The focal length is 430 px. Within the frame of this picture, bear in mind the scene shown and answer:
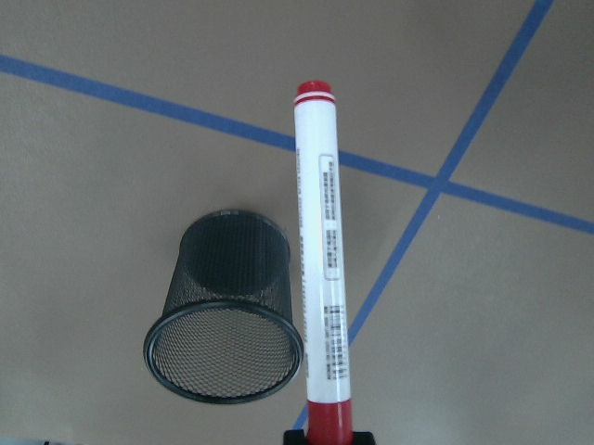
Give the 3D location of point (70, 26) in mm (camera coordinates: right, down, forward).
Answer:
(-132, -115, 250)

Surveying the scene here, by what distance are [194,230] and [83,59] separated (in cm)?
12.9

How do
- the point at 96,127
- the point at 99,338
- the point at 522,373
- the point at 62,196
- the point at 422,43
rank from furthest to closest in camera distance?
the point at 522,373 → the point at 99,338 → the point at 62,196 → the point at 96,127 → the point at 422,43

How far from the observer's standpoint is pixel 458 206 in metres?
0.34

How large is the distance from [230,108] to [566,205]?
27.9 centimetres

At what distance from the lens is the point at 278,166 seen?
311 millimetres

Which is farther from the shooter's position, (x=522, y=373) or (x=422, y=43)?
(x=522, y=373)

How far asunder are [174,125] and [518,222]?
0.28m

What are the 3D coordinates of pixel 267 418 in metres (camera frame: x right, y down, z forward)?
(-0.033, 0.216, 0.479)

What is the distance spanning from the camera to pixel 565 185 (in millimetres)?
344

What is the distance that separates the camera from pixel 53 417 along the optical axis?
484 mm

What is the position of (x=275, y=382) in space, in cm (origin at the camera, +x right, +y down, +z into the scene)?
(-1.4, 10.4, 28.3)

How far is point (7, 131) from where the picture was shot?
0.28 metres

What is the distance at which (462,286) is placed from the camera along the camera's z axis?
0.38m

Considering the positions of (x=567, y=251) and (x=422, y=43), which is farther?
(x=567, y=251)

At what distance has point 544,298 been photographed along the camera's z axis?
1.295ft

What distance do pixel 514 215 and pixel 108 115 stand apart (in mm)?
312

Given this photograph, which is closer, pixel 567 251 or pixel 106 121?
pixel 106 121

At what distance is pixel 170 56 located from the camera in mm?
263

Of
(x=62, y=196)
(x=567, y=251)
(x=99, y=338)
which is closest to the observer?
(x=62, y=196)

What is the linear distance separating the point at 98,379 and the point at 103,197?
0.763 feet

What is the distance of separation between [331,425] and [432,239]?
0.811 feet

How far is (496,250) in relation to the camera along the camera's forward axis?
361mm
